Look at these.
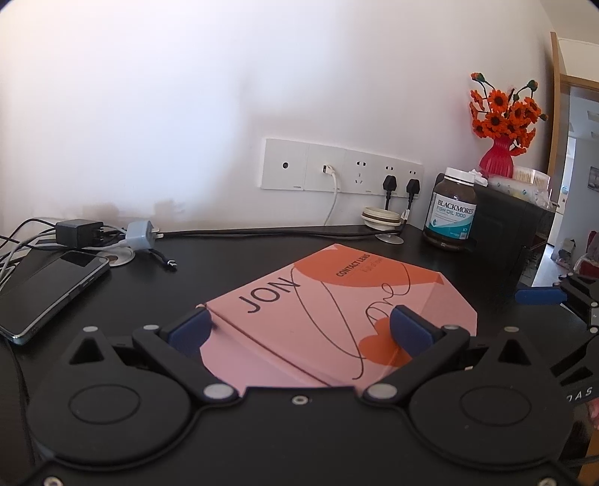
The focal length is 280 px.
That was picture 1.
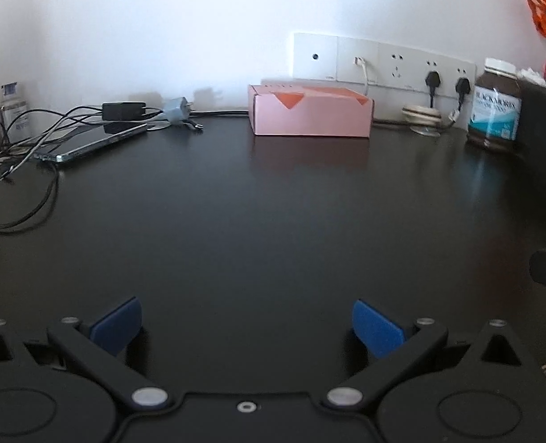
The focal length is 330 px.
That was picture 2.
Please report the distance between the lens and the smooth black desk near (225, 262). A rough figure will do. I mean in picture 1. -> 0.35 metres.
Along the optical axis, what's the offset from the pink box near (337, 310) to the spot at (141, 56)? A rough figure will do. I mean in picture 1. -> 0.15 metres.
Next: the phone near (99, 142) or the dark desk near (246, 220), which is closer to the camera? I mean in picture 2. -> The dark desk.
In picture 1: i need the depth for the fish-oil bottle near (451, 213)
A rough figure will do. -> 0.49 metres.
